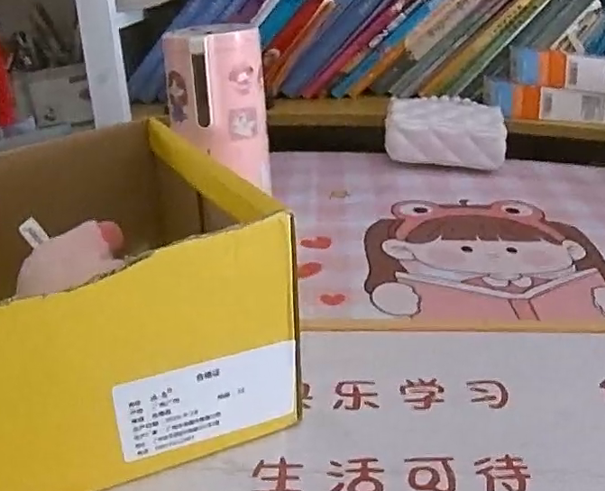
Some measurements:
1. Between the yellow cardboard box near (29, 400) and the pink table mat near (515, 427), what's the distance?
23.7 cm.
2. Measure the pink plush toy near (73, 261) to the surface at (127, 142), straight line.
12.0 cm.
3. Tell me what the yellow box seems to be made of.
Cardboard.
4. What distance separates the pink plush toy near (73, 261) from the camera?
35.2 cm.
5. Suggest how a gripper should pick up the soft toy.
Grip its body gently from above.
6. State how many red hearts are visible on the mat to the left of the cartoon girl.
There are three red hearts.
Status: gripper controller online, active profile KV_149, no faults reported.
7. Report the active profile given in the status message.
KV_149
